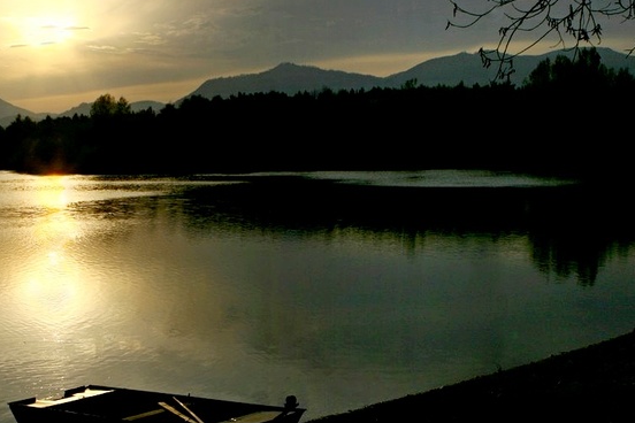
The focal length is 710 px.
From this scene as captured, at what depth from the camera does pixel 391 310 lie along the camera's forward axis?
23203mm

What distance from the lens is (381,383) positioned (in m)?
16.4

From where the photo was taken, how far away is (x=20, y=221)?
51030mm

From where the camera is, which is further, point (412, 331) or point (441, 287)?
point (441, 287)

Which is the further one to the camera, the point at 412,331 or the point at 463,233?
the point at 463,233

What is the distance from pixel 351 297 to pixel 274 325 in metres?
4.23

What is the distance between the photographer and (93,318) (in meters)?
23.9

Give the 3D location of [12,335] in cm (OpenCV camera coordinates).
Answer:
(-931, 378, 2208)

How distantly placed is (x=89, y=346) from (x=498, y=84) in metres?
16.4

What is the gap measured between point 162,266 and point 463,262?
13704 millimetres

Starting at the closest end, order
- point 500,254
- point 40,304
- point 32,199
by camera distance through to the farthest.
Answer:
point 40,304 < point 500,254 < point 32,199

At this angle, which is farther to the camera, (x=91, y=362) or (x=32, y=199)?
(x=32, y=199)

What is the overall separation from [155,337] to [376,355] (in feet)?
22.9

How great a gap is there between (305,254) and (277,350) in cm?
1532

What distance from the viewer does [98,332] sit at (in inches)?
874

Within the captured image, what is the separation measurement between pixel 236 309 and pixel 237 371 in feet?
21.9

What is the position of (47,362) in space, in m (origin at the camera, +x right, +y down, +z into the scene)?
(-7.15, 4.02, 19.16)

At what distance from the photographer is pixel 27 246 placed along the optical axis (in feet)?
130

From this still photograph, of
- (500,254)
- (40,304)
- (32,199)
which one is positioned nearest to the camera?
(40,304)

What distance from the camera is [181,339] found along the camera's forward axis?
68.9 ft

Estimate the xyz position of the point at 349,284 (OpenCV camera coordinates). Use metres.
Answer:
(1.25, 2.88, 27.84)

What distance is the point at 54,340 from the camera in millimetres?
21300

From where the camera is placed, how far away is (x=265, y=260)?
33.6m
